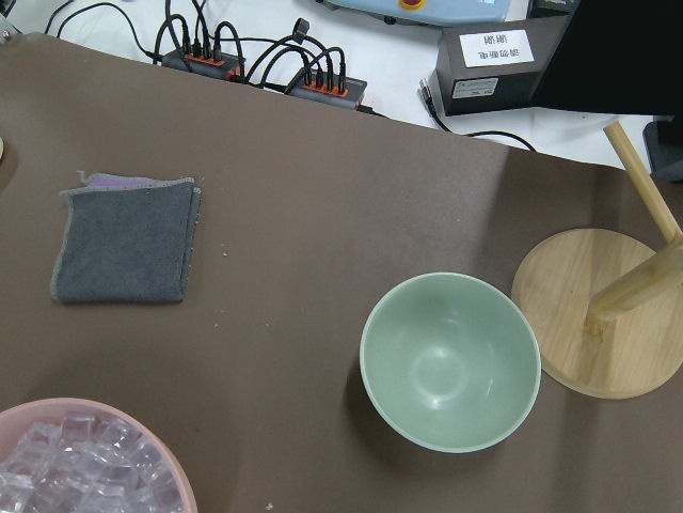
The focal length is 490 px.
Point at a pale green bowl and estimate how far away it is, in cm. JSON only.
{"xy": [451, 358], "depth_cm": 41.3}
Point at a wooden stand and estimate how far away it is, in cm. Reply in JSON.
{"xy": [599, 296], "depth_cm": 40.6}
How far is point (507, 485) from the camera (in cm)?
38.7
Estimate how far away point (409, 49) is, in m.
0.68
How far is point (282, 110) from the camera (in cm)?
52.6
